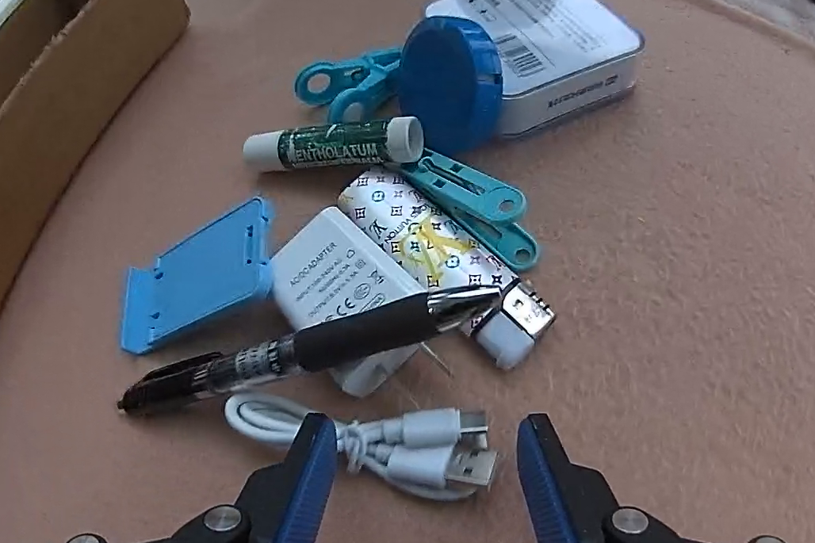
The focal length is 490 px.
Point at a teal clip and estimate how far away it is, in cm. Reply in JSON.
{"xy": [486, 205], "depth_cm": 13.5}
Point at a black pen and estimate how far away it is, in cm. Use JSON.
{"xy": [420, 316], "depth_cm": 11.1}
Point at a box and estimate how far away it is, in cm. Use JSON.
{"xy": [565, 51], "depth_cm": 15.4}
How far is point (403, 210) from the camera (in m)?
0.155
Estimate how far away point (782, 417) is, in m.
0.123
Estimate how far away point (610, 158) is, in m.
0.164
